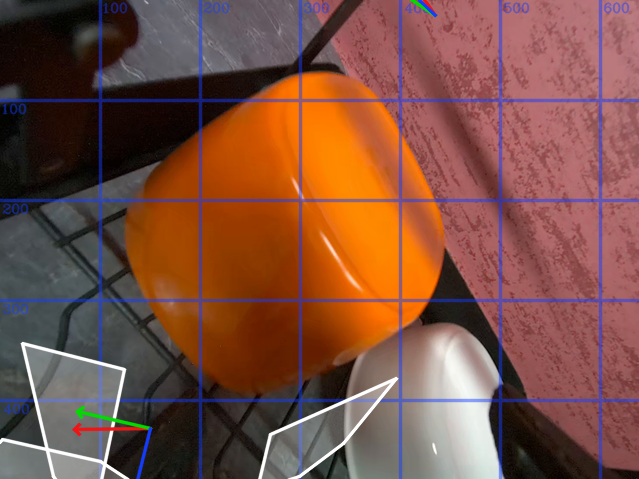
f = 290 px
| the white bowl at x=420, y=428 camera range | 5 inches. |
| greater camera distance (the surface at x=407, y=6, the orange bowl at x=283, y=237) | The surface at x=407, y=6. |
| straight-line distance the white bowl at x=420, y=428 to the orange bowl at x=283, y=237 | 4 inches. |
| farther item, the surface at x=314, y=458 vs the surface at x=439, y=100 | The surface at x=439, y=100. |
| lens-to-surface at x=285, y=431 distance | 6 inches. |
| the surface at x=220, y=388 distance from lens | 6 inches. |
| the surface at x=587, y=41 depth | 10 inches. |
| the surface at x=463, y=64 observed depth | 12 inches. |
